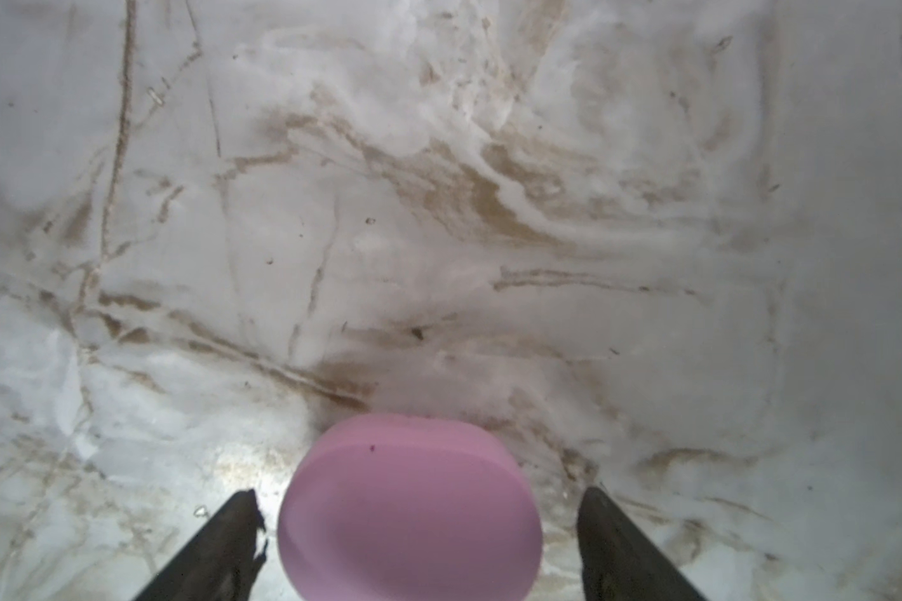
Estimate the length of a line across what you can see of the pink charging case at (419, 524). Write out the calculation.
Real span ≈ 5.5 cm
Edge pixels: (280, 510), (542, 538)
Apparent span = √((542 − 280)² + (538 − 510)²) = 263 px
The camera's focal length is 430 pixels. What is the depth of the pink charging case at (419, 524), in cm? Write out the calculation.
Depth = focal length × real span ÷ apparent span = 430 × 5.5 ÷ 263 = 9.0 cm
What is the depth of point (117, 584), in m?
0.121
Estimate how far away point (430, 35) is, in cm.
11.3
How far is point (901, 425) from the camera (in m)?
0.116
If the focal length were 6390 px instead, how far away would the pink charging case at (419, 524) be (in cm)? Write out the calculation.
Depth = focal length × real span ÷ apparent span = 6390 × 5.5 ÷ 263 = 133.6 cm
